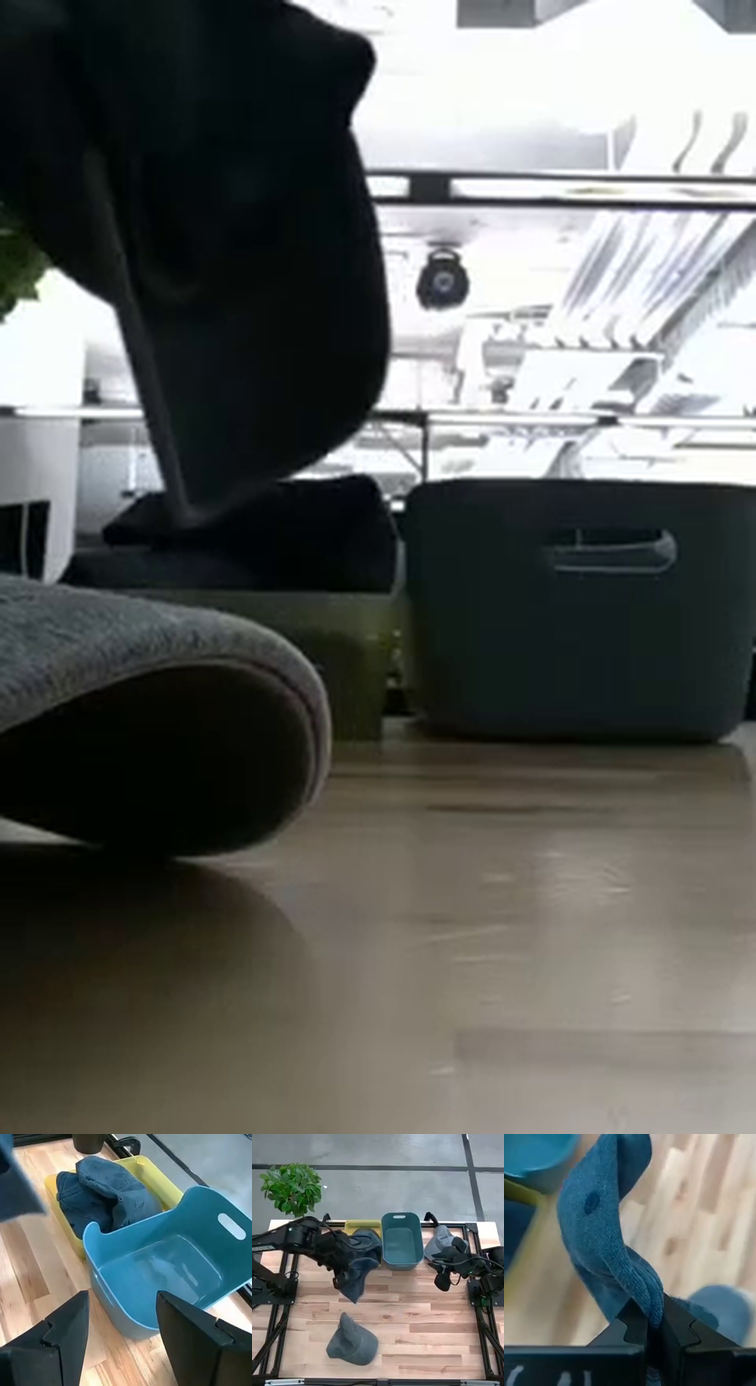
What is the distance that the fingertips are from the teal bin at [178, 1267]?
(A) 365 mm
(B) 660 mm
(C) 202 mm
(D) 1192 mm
A
